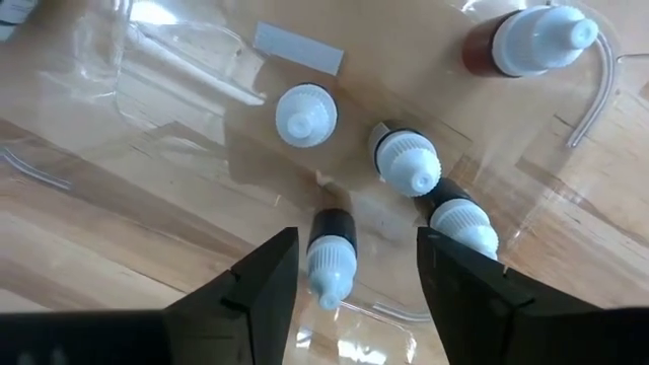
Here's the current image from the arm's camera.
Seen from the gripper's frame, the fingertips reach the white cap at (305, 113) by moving 0.7 in to the left, 1.7 in up and 0.3 in back.
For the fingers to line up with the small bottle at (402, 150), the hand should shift 0.4 in to the right.
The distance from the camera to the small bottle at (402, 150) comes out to 3.6 in.
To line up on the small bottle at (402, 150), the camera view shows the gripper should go up.
